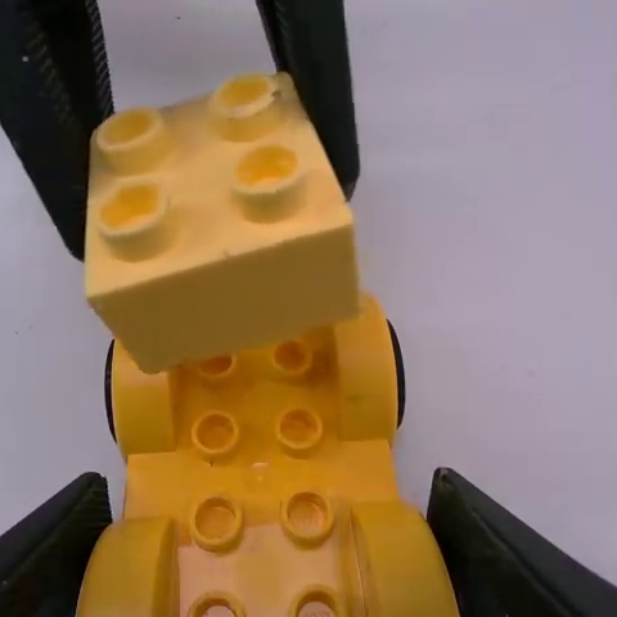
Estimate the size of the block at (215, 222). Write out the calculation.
Physical size ≈ 3.3 cm
Endpoints: (84, 262), (338, 185)
Apparent size = √((338 − 84)² + (262 − 185)²) = 265 px
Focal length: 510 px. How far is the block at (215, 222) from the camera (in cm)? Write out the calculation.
Depth = focal length × physical size ÷ apparent size = 510 × 3.3 ÷ 265 = 6.4 cm
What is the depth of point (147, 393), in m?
0.09
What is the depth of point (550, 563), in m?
0.06
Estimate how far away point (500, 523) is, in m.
0.07
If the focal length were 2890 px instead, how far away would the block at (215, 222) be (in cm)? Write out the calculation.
Depth = focal length × physical size ÷ apparent size = 2890 × 3.3 ÷ 265 = 36.0 cm
